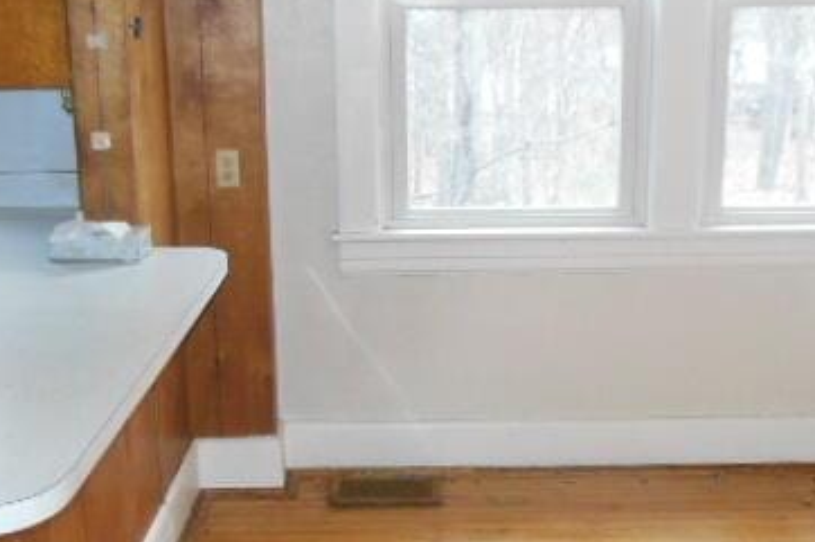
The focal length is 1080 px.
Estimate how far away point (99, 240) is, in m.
2.348
